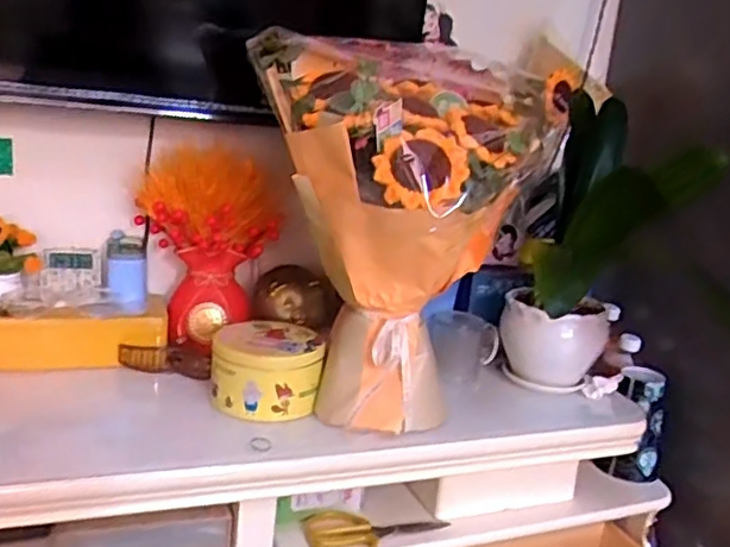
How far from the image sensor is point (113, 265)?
92.5cm

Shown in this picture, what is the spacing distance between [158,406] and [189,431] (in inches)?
2.07

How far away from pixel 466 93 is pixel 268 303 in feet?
1.260

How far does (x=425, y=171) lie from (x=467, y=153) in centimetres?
6.8

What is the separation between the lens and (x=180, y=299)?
3.087 ft

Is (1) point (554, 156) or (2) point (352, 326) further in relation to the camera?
(1) point (554, 156)

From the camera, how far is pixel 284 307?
0.946 meters

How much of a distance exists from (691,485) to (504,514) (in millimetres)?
342

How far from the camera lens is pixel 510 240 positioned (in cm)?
107.7

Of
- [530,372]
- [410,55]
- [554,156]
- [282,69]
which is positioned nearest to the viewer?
[282,69]

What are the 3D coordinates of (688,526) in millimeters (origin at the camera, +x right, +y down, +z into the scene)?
(486, 379, 1038)

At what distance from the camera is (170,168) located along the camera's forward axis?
2.959ft

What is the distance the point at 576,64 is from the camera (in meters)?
1.097

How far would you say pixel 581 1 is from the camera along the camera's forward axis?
44.36 inches

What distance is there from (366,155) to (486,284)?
40.9 cm

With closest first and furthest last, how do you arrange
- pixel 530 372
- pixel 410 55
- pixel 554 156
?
1. pixel 410 55
2. pixel 530 372
3. pixel 554 156

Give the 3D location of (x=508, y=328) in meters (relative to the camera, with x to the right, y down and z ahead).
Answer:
(0.199, 0.077, 0.963)

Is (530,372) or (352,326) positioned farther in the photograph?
(530,372)

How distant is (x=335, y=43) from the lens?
0.748 metres

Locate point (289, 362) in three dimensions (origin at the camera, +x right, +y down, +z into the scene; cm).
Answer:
(-8.6, 10.0, 78.5)

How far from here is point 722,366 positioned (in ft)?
3.670

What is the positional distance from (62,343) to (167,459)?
0.215 metres

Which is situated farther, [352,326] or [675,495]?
[675,495]
